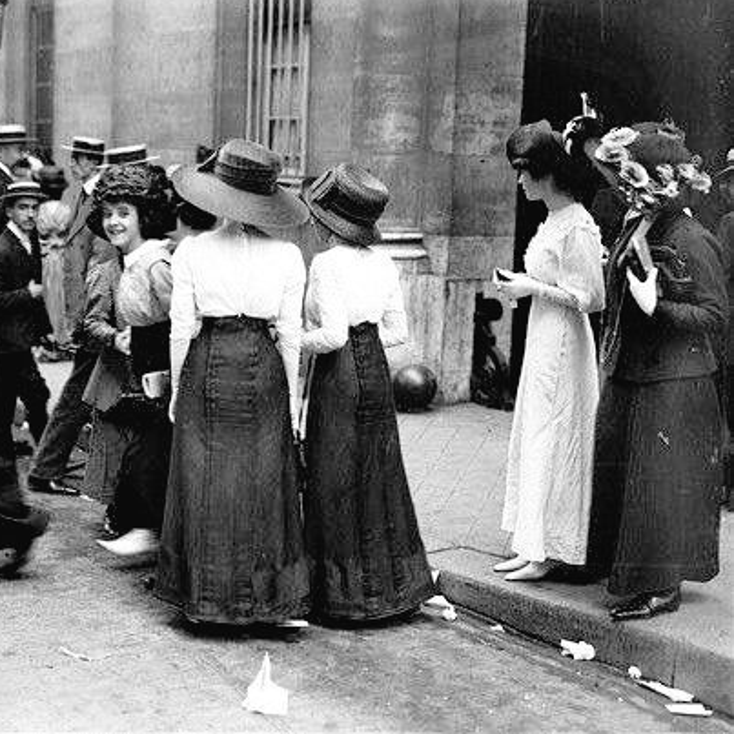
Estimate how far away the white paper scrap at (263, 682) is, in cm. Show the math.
Edges: (265, 652), (265, 715)
Actual size ≈ 23.5 cm
Size in pixels = 715 − 652 = 63 px
Focal length ≈ 1350 px
Distance from the camera = focal length × actual size / size in pixels = 1350 × 23.5 / 63 = 503.6 cm
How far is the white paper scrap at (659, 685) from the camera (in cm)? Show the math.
Edges: (626, 669), (692, 702)
Actual size ≈ 29.2 cm
Size in pixels = √((692 − 626)² + (702 − 669)²) = 74 px
Distance from the camera = focal length × actual size / size in pixels = 1350 × 29.2 / 74 = 532.7 cm
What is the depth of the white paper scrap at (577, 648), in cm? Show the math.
Edges: (560, 649), (596, 652)
Actual size ≈ 15.2 cm
Size in pixels = √((596 − 560)² + (652 − 649)²) = 36 px
Distance from the camera = focal length × actual size / size in pixels = 1350 × 15.2 / 36 = 570.0 cm
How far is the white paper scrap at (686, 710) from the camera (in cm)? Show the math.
Edges: (665, 707), (712, 710)
Actual size ≈ 18.0 cm
Size in pixels = √((712 − 665)² + (710 − 707)²) = 47 px
Distance from the camera = focal length × actual size / size in pixels = 1350 × 18.0 / 47 = 517.0 cm
